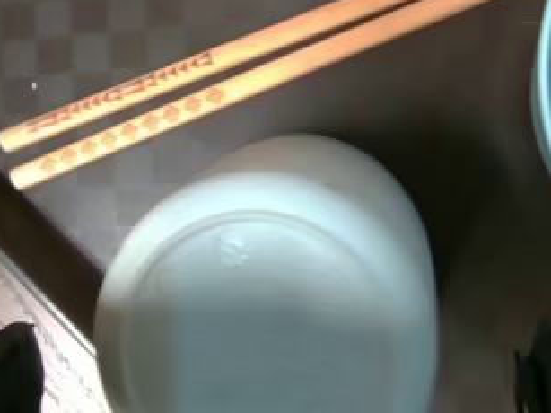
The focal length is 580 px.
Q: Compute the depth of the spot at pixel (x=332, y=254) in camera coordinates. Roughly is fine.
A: 0.09m
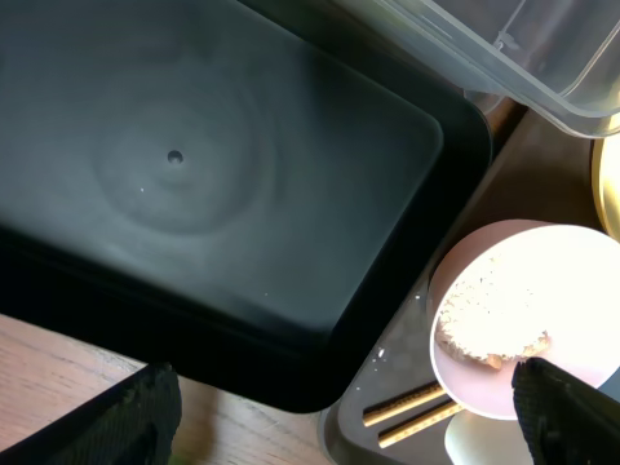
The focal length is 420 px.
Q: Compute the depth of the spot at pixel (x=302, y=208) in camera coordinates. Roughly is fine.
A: 0.24m
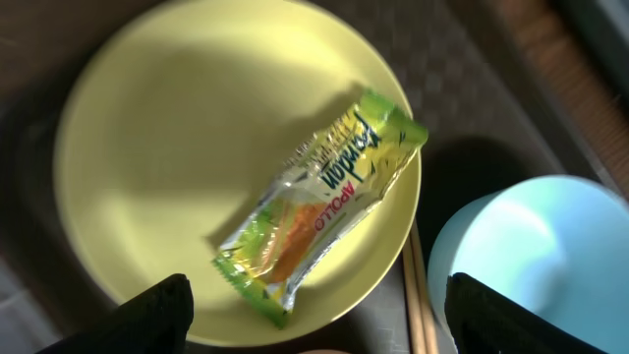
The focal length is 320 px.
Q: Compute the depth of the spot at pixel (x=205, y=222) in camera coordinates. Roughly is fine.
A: 0.18m
